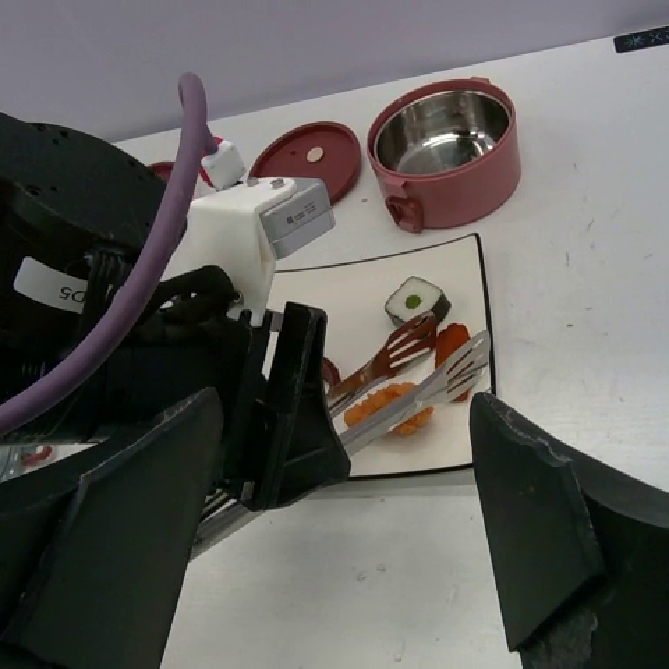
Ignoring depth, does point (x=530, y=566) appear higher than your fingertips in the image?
No

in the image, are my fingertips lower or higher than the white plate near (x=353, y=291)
Lower

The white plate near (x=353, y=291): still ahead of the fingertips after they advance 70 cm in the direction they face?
No

